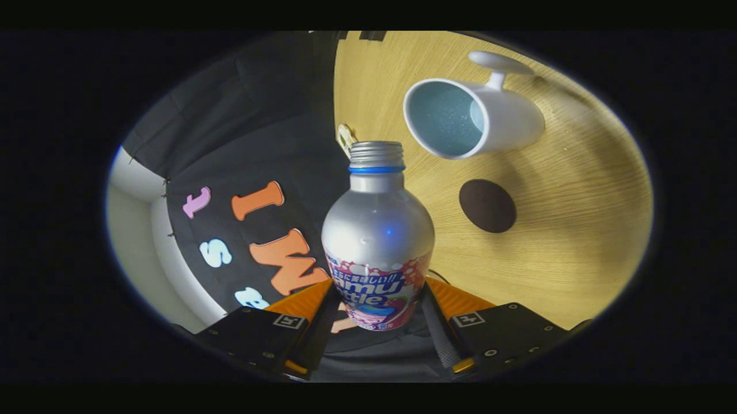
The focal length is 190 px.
The depth gap between the spot at pixel column 306, row 321 and the farther spot at pixel column 258, row 300 is 52.3 cm.
The straight-line distance between the spot at pixel column 289, row 244 and the spot at pixel column 258, row 300 is 33.4 cm.
From the lens, the spot at pixel column 219, row 232 is about 55.6 cm away.
Looking through the camera, the spot at pixel column 281, row 282 is about 62.2 cm away.
The spot at pixel column 275, row 183 is at a depth of 59.6 cm.
Measured from the camera, the spot at pixel column 289, row 244 is 62.4 cm away.
The spot at pixel column 429, row 294 and the spot at pixel column 219, row 232 sit about 77.7 cm from each other.
